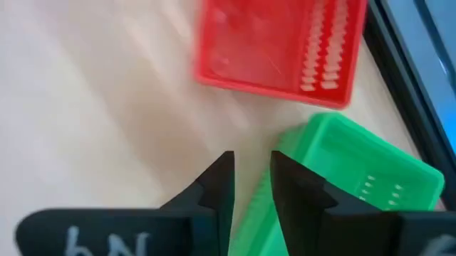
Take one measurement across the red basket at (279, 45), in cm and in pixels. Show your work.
True span ≈ 12.1 cm
Edge pixels: (200, 32), (356, 55)
Span in pixels = √((356 − 200)² + (55 − 32)²) = 158 px
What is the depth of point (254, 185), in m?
0.210
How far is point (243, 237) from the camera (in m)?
0.191
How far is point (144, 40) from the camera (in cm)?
18.2
